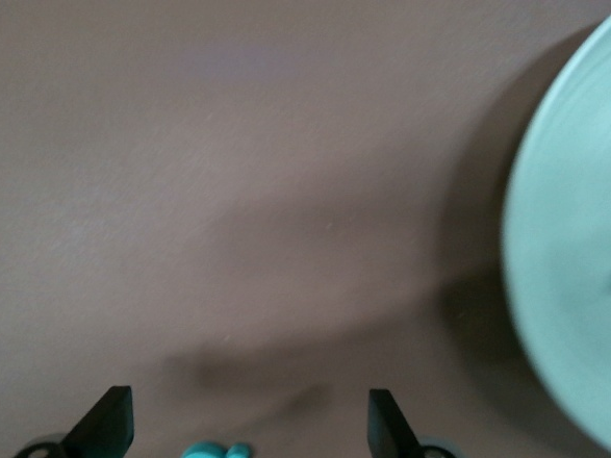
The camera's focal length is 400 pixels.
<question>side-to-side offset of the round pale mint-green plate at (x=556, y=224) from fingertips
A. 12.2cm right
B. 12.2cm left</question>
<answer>A</answer>
